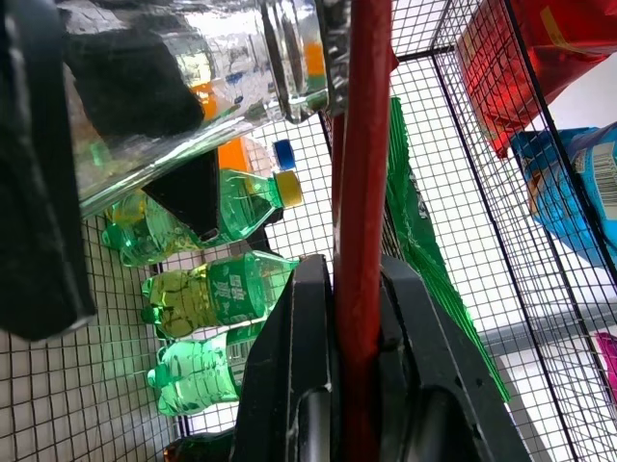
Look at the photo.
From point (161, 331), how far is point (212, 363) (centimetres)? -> 5.3 centimetres or so.
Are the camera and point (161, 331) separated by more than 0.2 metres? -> yes
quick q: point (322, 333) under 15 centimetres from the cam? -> yes
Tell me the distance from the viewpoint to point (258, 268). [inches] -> Depth: 12.5 inches.
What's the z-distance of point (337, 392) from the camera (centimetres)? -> It's about 6.1 centimetres away.
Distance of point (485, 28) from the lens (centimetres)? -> Roughly 34.2 centimetres.
